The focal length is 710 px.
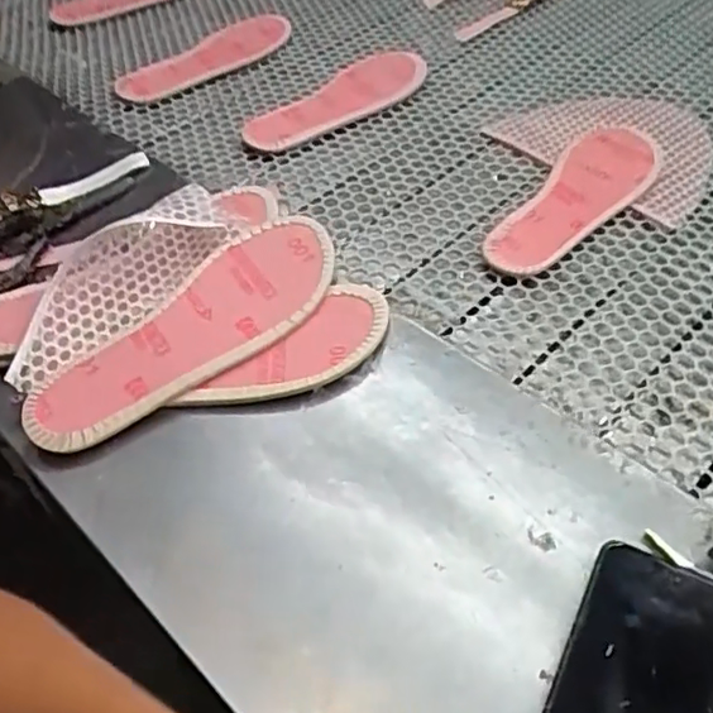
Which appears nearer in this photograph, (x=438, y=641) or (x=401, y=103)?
(x=438, y=641)

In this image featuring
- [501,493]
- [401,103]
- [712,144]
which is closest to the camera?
[501,493]

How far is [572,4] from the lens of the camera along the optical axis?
2.773 feet

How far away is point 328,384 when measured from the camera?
47.2 cm

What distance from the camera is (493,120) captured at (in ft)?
2.354

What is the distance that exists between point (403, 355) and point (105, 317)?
21.3 cm

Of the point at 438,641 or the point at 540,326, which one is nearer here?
the point at 438,641

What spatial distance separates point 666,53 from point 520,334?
44.9cm

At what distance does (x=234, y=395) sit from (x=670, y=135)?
0.482m

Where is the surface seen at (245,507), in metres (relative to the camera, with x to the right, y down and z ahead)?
(-0.066, 0.090, 0.422)

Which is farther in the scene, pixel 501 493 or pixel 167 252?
pixel 167 252

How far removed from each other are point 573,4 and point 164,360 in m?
0.674

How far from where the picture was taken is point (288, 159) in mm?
680

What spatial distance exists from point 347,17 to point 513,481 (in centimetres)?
67.3

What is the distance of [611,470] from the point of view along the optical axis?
1.357 feet

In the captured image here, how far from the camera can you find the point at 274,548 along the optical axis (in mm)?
406

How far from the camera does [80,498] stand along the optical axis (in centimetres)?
43.1

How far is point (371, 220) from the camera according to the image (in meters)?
0.619

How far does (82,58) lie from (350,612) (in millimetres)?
722

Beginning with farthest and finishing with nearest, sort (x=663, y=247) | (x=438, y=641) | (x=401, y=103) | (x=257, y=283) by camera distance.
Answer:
(x=401, y=103) → (x=663, y=247) → (x=257, y=283) → (x=438, y=641)

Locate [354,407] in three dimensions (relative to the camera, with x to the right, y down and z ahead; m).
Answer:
(-0.001, 0.034, 0.465)

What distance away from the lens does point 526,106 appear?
72.3cm

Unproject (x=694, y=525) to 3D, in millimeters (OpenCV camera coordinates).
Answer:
(184, 92, 386)
